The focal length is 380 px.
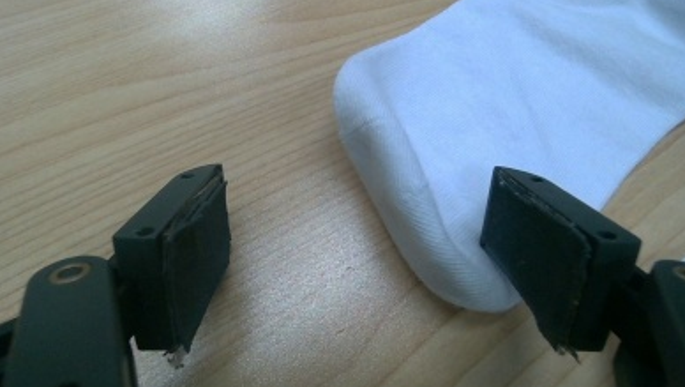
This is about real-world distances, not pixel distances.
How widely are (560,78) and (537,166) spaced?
4.5 cm

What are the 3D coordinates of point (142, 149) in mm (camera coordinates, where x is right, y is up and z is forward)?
(-61, 13, 115)

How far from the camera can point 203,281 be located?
0.08 m

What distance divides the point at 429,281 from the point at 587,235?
0.132 ft

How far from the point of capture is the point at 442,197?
101 mm

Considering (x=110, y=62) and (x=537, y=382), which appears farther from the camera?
(x=110, y=62)

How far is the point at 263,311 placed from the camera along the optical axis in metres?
0.10

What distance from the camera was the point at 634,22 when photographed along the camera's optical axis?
0.15 meters

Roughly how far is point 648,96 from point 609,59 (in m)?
0.02

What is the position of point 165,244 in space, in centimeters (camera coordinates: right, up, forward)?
(-3.0, -0.9, 6.3)

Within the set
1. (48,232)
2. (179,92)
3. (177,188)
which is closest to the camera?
(177,188)

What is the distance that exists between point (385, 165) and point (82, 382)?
7.0 cm

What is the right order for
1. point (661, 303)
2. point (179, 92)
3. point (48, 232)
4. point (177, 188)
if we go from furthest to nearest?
point (179, 92) > point (48, 232) > point (177, 188) > point (661, 303)

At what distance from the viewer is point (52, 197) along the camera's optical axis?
0.11 m

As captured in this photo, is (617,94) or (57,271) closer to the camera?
(57,271)

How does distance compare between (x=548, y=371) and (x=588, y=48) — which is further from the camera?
(x=588, y=48)

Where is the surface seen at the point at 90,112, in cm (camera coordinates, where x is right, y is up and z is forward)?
(-8.1, 2.6, 12.0)

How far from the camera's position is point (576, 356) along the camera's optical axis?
0.09m

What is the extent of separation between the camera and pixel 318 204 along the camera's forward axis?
11.0 centimetres

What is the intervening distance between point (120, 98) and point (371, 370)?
113mm

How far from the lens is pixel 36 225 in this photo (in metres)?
0.10

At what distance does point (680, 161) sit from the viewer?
0.404ft

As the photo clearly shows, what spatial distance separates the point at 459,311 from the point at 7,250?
0.394 feet
